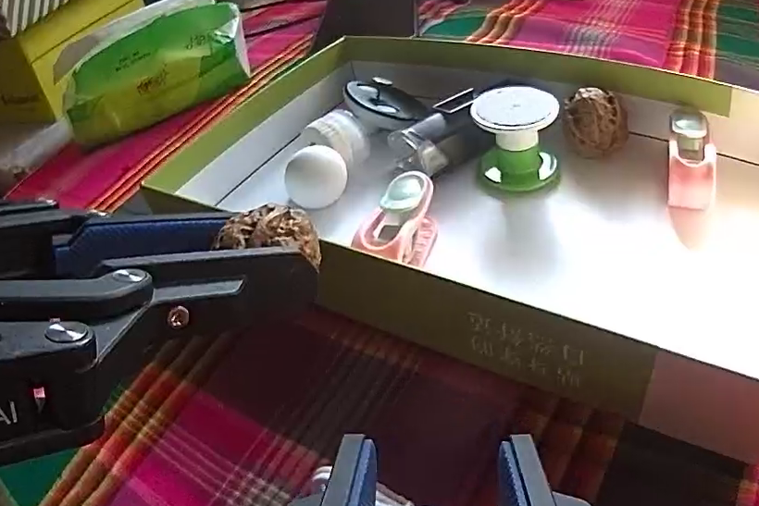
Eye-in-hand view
Input: For a narrow frame that holds only half the photo, right or left, which half should go in so the part of the box at [586, 291] is included?
a. left b. right
Output: b.
Input: Tapping the box at [586, 291] on its right edge sends it which way, away from the centre or toward the centre of the image?
a. away from the centre b. toward the centre
Output: b.
